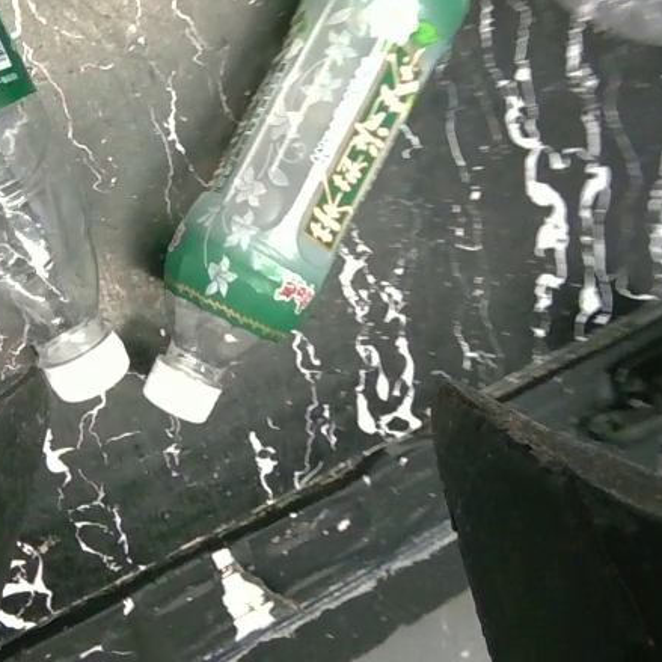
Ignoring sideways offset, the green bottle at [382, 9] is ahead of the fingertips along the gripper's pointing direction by 162 mm.
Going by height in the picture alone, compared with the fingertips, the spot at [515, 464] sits lower.
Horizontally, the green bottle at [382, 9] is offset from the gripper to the right.
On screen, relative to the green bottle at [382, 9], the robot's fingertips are lower.
